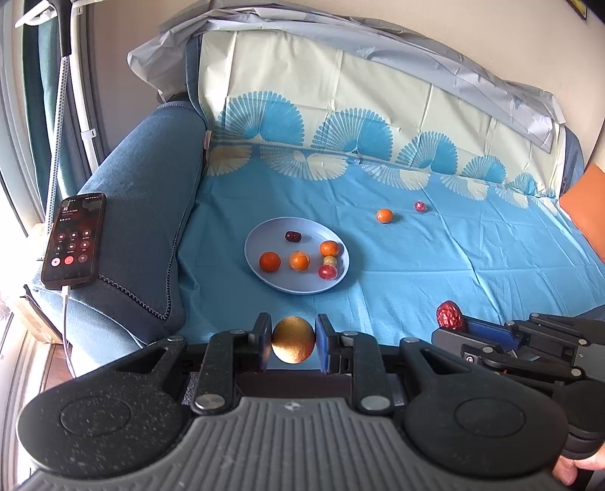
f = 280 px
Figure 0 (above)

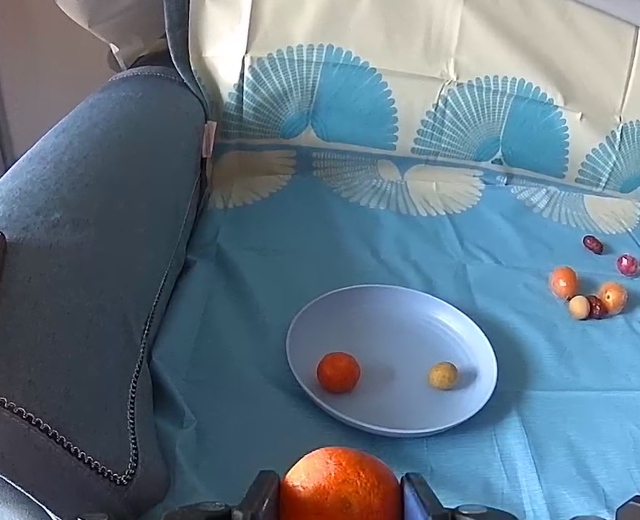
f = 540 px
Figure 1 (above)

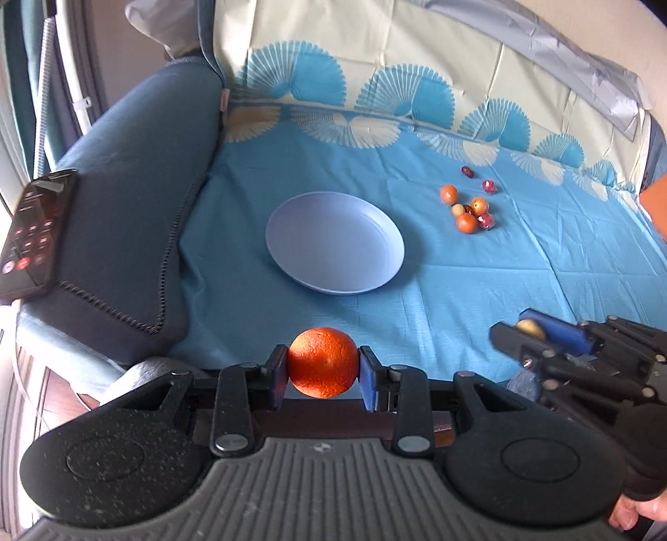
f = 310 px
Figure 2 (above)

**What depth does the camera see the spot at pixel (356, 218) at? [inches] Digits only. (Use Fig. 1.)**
28.7

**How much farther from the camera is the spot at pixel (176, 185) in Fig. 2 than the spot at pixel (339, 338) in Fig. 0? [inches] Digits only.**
11.1

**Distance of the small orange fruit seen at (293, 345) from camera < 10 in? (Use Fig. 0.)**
yes

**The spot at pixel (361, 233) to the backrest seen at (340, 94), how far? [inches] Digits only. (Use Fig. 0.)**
17.0

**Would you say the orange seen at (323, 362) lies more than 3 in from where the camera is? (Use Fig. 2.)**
yes

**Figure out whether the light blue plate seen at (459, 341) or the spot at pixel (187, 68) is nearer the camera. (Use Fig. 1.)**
light blue plate seen at (459, 341)

